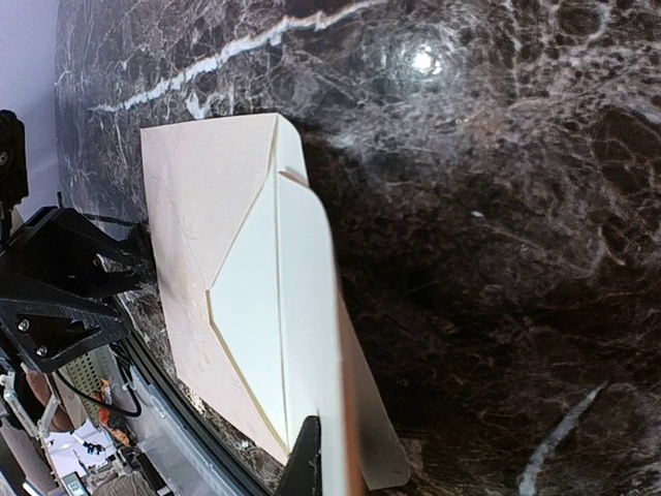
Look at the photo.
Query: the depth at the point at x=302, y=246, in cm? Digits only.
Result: 9.7
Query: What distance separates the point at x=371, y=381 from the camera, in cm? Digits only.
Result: 9.1
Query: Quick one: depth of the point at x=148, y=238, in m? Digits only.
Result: 0.194
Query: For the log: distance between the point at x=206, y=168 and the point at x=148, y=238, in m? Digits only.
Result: 0.092
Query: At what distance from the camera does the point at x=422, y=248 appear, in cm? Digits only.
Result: 7.8
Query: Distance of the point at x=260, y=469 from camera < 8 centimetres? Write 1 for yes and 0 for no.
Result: 0
